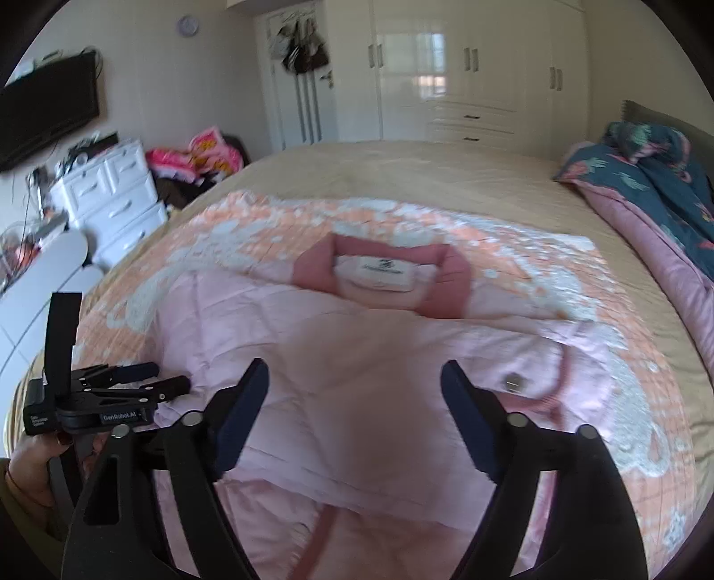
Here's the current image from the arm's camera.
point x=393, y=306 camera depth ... 32 centimetres.
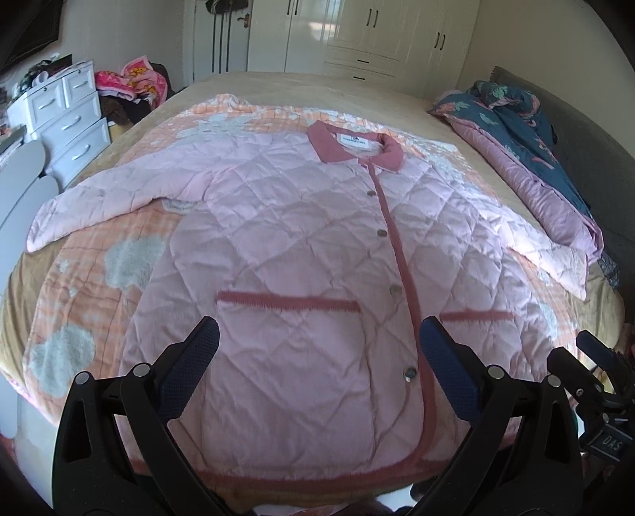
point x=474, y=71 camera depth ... 174 centimetres.
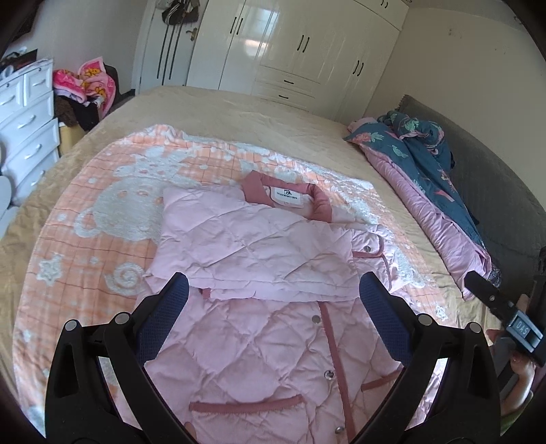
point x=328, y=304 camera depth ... 34 centimetres.
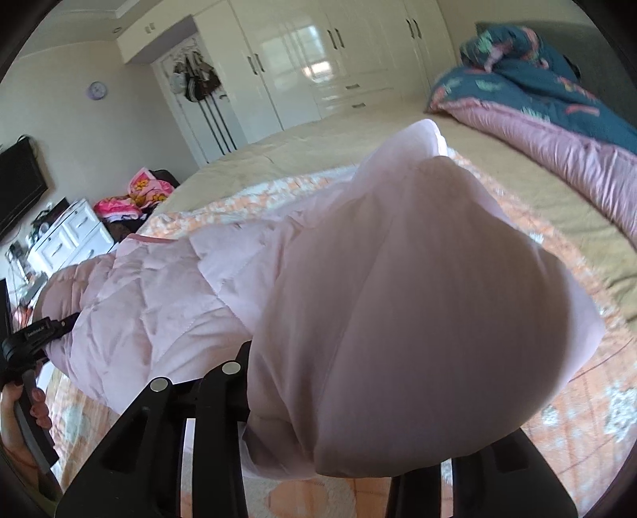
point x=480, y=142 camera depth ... 51 centimetres.
